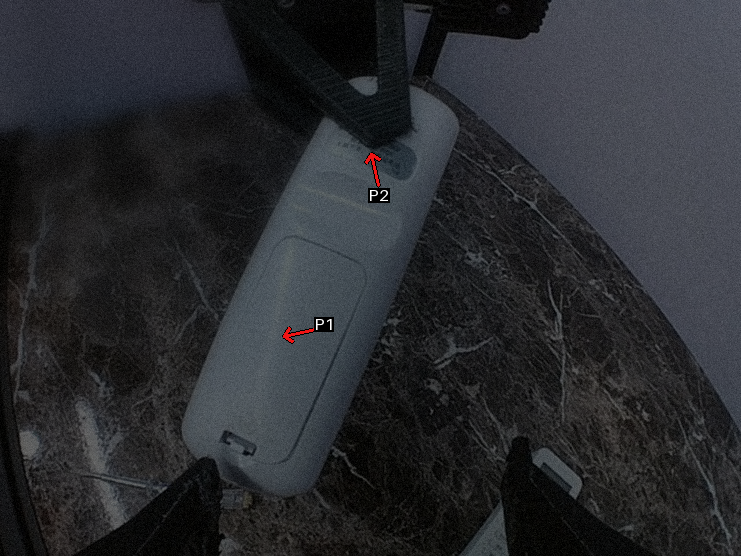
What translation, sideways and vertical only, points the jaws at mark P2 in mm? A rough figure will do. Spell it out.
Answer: right by three millimetres, up by seventy-one millimetres
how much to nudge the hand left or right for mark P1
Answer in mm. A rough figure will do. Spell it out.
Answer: left by twenty millimetres
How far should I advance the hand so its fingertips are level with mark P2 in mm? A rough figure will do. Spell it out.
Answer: fifty-six millimetres
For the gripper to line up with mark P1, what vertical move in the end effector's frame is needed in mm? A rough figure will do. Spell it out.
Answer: up by twenty-nine millimetres
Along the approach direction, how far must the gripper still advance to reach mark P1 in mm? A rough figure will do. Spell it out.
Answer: twenty-four millimetres
